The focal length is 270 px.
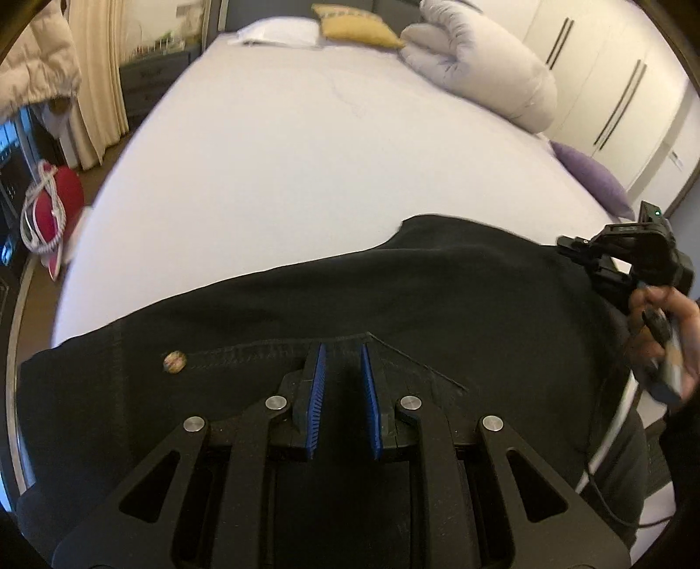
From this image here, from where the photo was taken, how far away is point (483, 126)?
0.62 m

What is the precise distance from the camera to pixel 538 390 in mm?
142

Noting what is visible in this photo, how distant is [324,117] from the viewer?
1.230ft

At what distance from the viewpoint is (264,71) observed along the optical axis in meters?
0.50

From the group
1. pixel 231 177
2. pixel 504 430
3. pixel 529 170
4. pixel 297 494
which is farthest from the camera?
pixel 529 170

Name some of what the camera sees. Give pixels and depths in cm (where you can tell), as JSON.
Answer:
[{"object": "rolled white duvet", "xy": [481, 65]}, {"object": "metal button", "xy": [175, 363], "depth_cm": 10.6}, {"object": "white pillow", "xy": [281, 33]}, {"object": "white bed", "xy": [306, 166], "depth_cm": 28.5}, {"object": "yellow cushion", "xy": [358, 26]}, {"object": "purple cushion", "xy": [595, 180]}]

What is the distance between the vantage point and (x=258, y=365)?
0.384 ft

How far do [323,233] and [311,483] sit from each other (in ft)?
0.63

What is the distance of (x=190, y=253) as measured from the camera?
0.631ft

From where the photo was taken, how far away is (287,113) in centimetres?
36.2

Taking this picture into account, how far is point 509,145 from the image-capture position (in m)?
0.60

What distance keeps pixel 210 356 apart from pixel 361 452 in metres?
0.08

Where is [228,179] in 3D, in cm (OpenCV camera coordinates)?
(-11.9, -10.5, 24.7)

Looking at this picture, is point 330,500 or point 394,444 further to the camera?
point 330,500

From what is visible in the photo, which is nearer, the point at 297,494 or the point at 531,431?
the point at 297,494

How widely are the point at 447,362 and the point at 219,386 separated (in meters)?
0.12

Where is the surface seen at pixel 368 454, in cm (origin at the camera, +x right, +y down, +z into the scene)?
(1.2, 8.1, 10.7)

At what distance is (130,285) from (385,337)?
19.3cm
